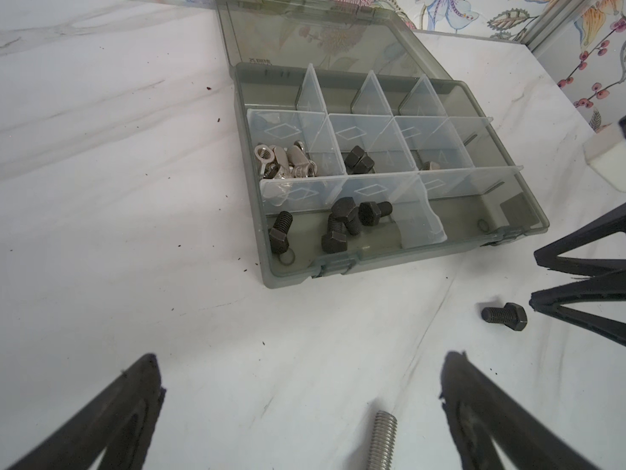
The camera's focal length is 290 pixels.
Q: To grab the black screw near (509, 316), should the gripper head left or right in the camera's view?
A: Right.
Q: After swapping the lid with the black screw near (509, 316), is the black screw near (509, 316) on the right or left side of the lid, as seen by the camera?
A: Left.
